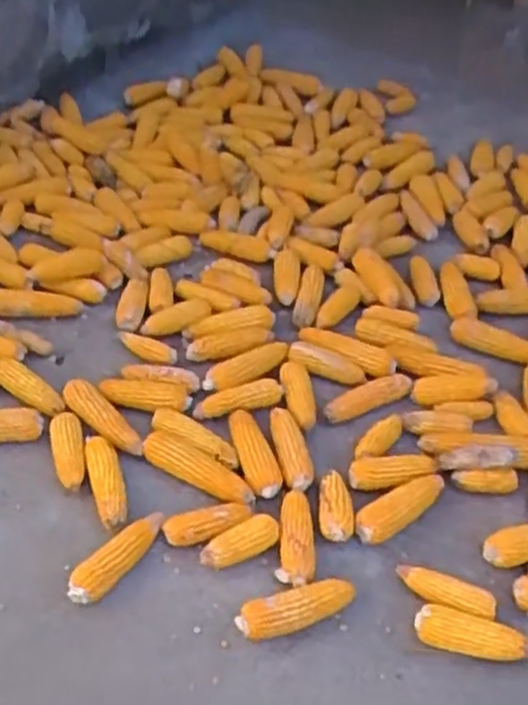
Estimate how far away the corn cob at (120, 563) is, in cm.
127.6
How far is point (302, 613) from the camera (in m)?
1.192
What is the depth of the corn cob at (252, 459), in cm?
139.9
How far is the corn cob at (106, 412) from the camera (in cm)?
144.6
